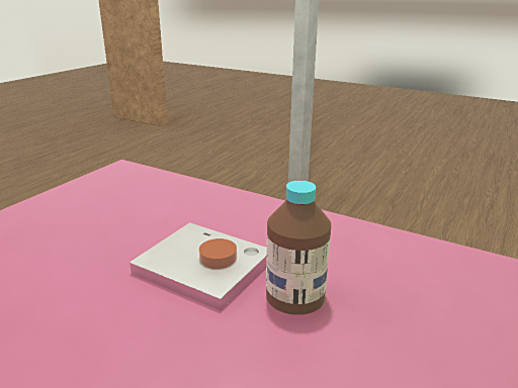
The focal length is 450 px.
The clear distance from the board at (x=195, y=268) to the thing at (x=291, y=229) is 2.4 centimetres.
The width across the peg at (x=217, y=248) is 4.7 centimetres.
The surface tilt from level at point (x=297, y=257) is 90 deg.
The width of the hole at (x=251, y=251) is 2.0 centimetres.
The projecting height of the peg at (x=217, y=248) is 1.4 centimetres.
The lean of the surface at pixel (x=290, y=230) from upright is 38 deg.
